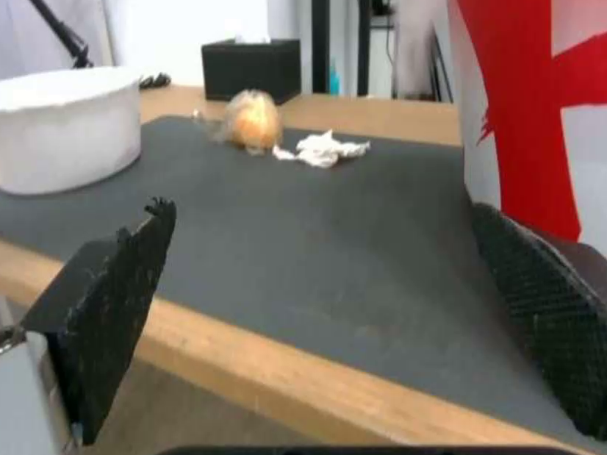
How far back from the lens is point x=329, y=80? 1048 millimeters
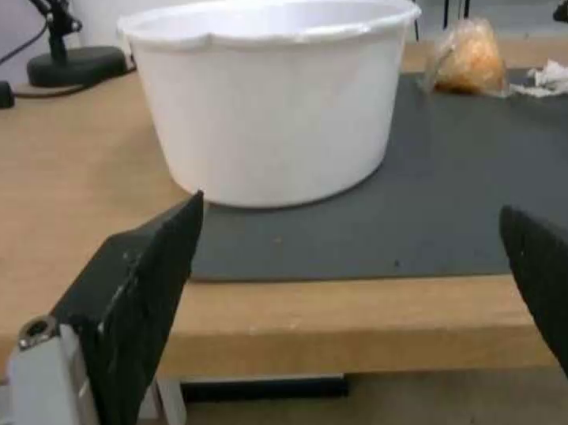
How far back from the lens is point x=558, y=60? 532 millimeters
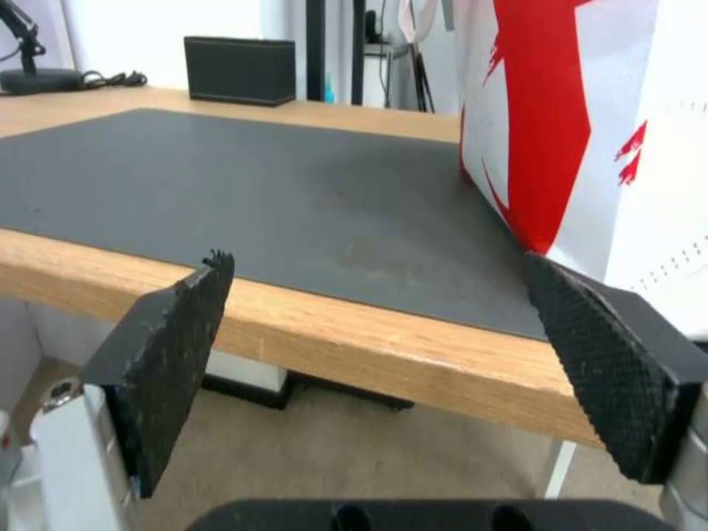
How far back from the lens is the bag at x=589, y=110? 187 millimeters
